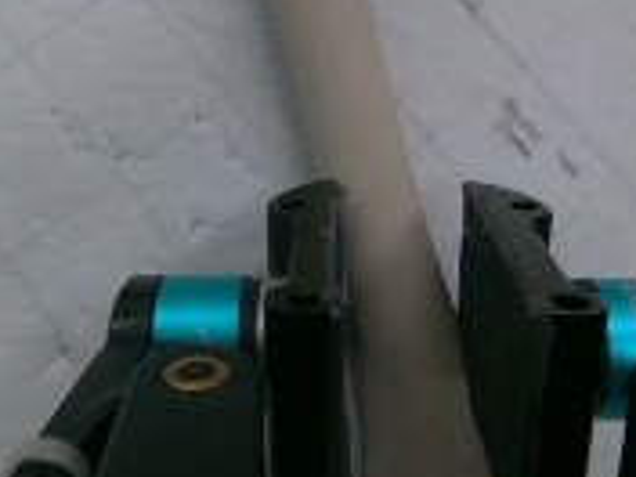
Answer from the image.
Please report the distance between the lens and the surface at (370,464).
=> approximately 9.4 cm
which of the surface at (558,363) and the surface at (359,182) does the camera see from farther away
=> the surface at (359,182)
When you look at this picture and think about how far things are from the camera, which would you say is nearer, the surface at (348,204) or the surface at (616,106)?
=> the surface at (348,204)
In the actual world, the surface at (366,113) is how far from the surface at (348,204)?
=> approximately 1.7 cm
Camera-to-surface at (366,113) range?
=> approximately 11.0 cm
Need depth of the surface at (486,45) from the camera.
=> approximately 12.3 cm
